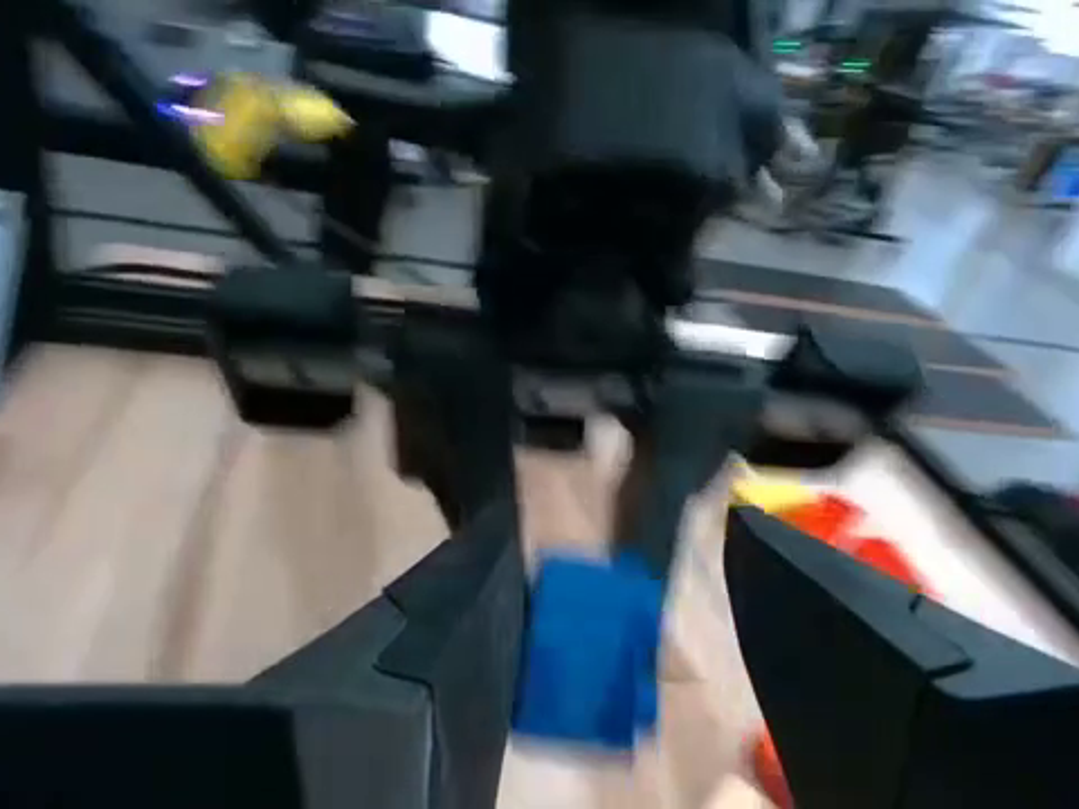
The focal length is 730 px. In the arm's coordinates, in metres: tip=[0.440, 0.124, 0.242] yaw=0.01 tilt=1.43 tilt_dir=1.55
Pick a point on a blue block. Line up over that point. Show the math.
Blue block: pixel (583, 648)
Going straight down, the gripper lands at: (589, 651)
Error right in the picture ≈ -0.001 m
Error up in the picture ≈ 0.002 m
Picture right, in the arm's axes = (cos(yaw), sin(yaw)) = (cos(0.01), sin(0.01)) = (1.000, 0.010)
Picture up, in the arm's axes = (-sin(yaw), cos(yaw)) = (-0.010, 1.000)
Move = error right * picture right + error up * picture up = -0.001 * (1.000, 0.010) + 0.002 * (-0.010, 1.000) = (-0.001, 0.002) m
New position = tip + move = (0.440, 0.124) + (-0.001, 0.002) = (0.439, 0.126) m
Distance to move = sqrt((-0.001)^2 + 0.002^2) = 0.002 m
Already lined up (within 0.02 m)? 0.002 < 0.02, so yes
